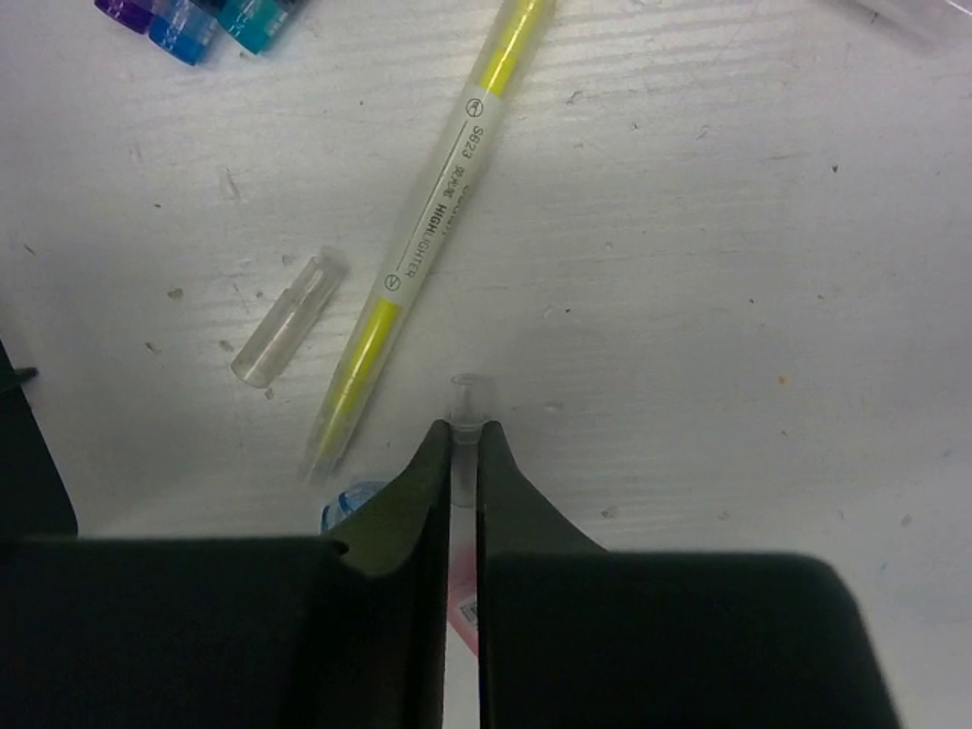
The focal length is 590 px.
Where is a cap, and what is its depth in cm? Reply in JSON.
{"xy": [284, 327], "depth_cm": 14.2}
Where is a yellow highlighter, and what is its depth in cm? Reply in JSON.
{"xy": [447, 183], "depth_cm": 12.9}
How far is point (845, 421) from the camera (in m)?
0.15
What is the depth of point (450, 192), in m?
0.13
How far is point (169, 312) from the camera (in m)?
0.14
